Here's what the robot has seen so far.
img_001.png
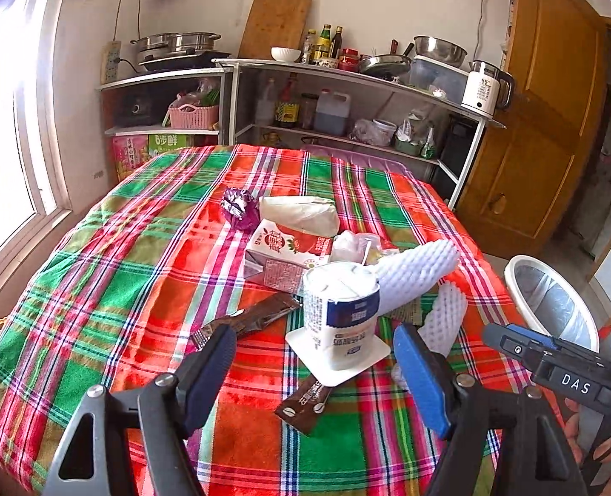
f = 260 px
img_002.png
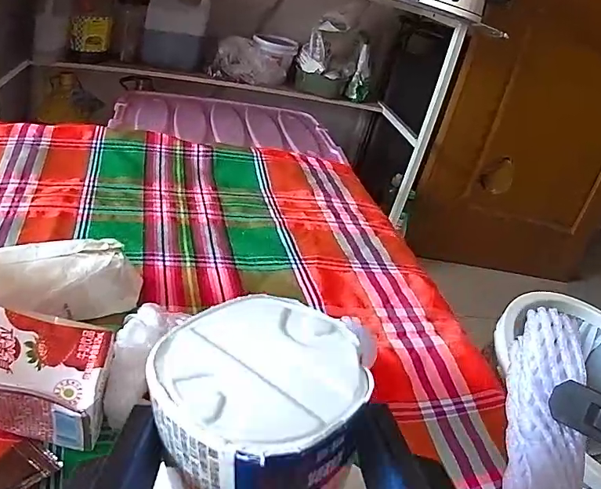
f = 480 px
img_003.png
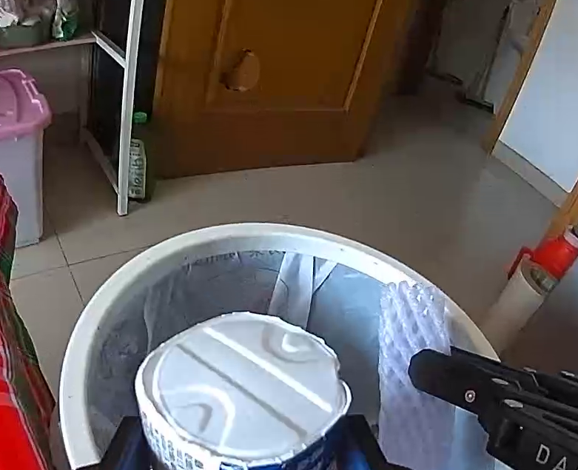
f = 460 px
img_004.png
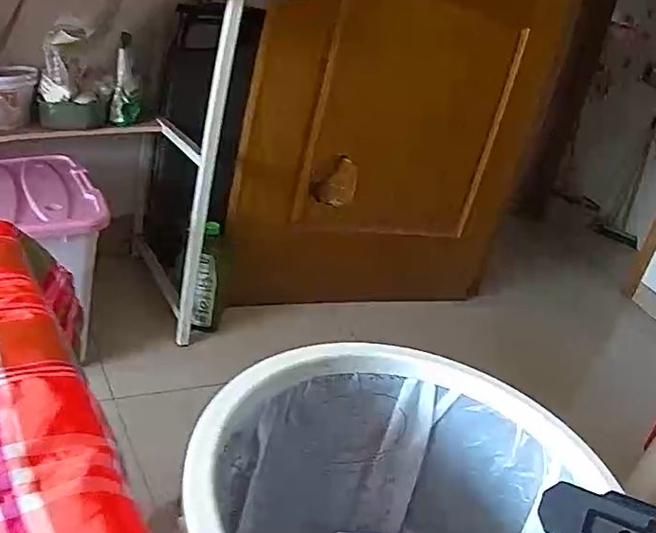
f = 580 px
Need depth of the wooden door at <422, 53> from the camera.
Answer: 123.9 centimeters
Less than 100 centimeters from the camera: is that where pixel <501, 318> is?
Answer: no
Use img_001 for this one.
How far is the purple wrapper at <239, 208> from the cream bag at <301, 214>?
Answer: 6.5 centimeters
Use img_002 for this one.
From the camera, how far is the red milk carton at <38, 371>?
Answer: 18.7 centimeters
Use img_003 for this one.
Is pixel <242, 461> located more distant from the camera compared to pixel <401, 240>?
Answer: no
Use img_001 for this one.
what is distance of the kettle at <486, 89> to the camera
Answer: 68.9 centimeters
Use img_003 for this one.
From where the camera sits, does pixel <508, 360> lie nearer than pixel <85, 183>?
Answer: yes
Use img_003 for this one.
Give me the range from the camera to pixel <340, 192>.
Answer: 145.9 centimeters
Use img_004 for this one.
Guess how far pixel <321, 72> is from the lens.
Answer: 116.1 centimeters
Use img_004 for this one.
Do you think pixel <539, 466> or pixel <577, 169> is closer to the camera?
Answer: pixel <539, 466>
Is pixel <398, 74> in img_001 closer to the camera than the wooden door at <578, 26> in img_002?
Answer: yes
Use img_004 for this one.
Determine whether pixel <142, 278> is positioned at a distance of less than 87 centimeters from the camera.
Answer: no
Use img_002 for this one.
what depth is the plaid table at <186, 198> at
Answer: 40.5 centimeters
